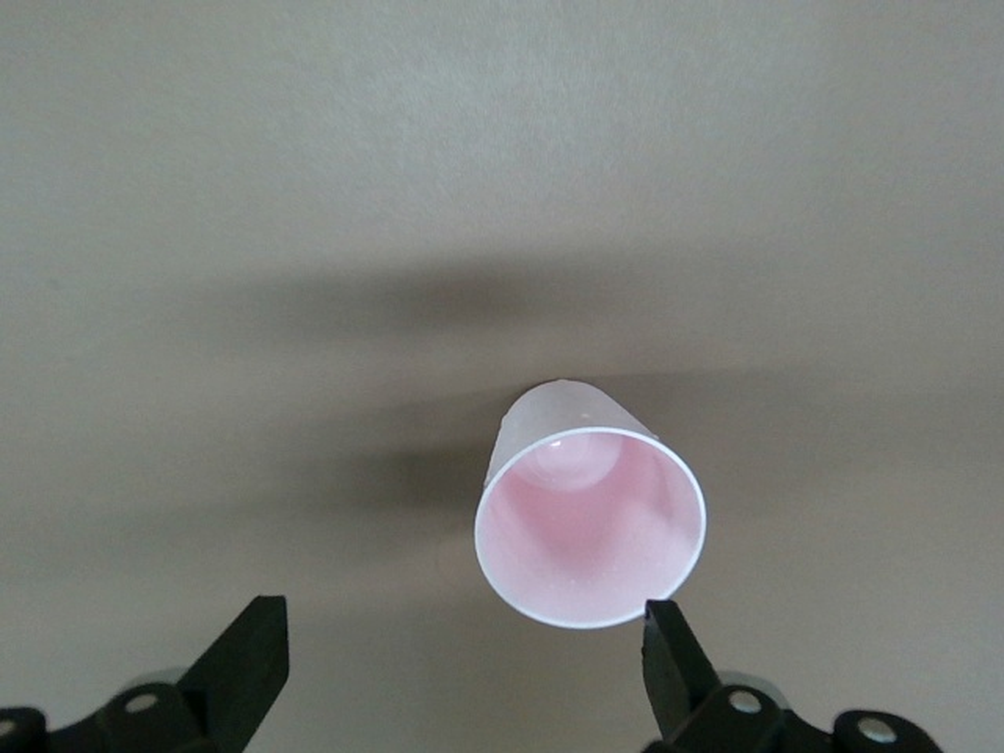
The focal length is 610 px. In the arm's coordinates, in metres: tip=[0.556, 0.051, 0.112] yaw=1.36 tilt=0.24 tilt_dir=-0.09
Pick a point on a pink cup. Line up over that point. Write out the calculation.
Pink cup: pixel (625, 548)
Going straight down, the gripper lands at: (471, 530)
Gap right in the picture ≈ 0.059 m
Gap up in the picture ≈ -0.025 m
Picture right, in the arm's axes = (cos(yaw), sin(yaw)) = (cos(1.36), sin(1.36)) = (0.209, 0.978)
Picture up, in the arm's axes = (-sin(yaw), cos(yaw)) = (-0.978, 0.209)
Move = gap right * picture right + gap up * picture up = 0.059 * (0.209, 0.978) + (-0.025) * (-0.978, 0.209) = (0.037, 0.052) m
New position = tip + move = (0.556, 0.051) + (0.037, 0.052) = (0.593, 0.103) m
Length of the move = sqrt(0.037^2 + 0.052^2) = 0.064 m
Lined up before moving (within 0.02 m)? 0.064 >= 0.02, so no
